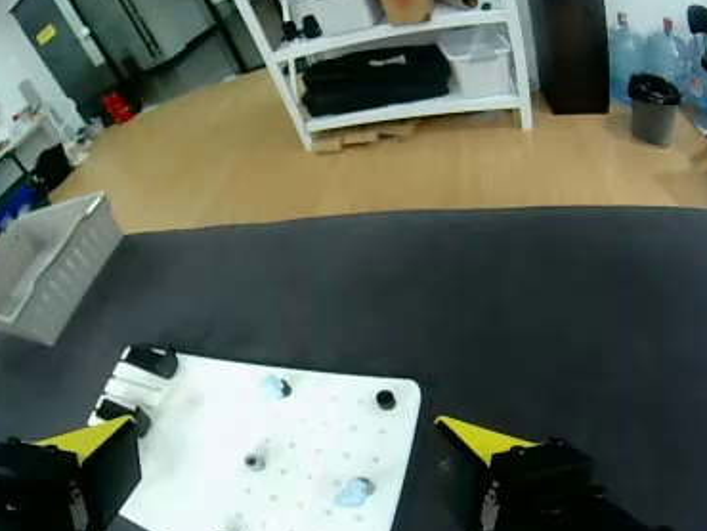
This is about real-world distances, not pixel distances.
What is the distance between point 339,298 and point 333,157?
1709 mm

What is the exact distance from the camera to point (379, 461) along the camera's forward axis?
0.782 feet

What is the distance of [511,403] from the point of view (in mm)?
244

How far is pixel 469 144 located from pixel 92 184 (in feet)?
9.824

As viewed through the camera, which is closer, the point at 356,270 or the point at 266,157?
the point at 356,270

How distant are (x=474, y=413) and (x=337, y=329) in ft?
0.433

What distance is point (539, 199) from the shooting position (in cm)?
139.6

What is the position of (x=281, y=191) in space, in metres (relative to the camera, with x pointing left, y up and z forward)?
(0.334, 0.351, 1.879)

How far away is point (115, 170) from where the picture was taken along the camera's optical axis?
289.2 centimetres

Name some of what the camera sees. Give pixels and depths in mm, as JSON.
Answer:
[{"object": "white board", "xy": [281, 526], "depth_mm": 220}]

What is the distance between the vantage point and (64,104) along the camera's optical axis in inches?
143.68

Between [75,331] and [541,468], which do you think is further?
[75,331]

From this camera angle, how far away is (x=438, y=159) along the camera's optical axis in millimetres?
1720

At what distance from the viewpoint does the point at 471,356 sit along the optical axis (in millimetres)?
277

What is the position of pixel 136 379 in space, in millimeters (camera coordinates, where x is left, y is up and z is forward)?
(208, -110, 340)

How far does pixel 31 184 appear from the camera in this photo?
9.724 ft

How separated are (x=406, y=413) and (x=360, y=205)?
1.436m

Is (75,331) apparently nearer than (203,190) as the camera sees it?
Yes
